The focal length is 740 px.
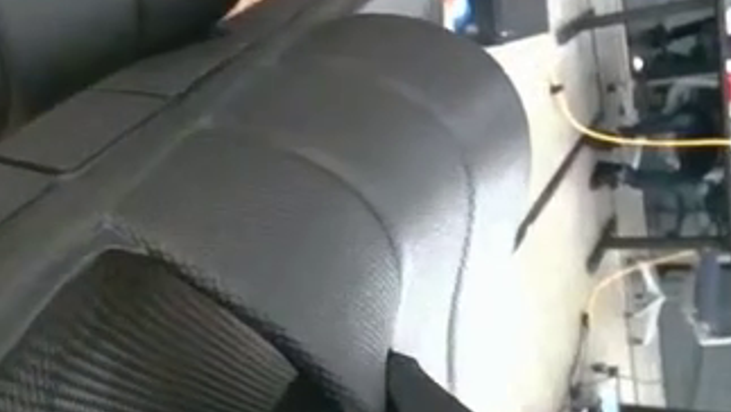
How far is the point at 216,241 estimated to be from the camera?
0.093 metres

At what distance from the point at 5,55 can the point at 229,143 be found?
0.037 m

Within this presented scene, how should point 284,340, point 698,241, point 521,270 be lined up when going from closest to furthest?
point 284,340
point 521,270
point 698,241

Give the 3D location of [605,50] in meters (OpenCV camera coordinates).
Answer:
(1.328, -0.857, 4.349)

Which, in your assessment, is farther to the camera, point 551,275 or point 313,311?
point 551,275

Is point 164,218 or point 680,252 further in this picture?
point 680,252

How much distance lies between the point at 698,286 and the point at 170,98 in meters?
4.590

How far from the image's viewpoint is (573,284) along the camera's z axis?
12.963ft

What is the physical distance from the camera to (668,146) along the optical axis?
13.910ft

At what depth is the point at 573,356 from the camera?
12.828 feet

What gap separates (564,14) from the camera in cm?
390.5

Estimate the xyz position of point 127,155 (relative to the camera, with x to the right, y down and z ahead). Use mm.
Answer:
(-35, -7, 106)

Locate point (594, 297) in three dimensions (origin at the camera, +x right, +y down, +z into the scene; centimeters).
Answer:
(126.7, 52.0, 424.4)

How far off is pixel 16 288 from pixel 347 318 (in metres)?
0.042

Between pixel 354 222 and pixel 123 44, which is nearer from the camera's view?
pixel 354 222

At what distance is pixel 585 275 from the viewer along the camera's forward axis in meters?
4.121

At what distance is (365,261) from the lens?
104 mm

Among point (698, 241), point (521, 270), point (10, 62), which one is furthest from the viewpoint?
point (698, 241)

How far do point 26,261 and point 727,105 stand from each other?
4.234 m

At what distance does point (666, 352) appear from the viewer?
173.98 inches

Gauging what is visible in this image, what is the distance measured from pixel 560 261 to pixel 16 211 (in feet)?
12.428

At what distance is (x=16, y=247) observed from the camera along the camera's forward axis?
92 millimetres

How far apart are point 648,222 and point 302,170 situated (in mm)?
4623
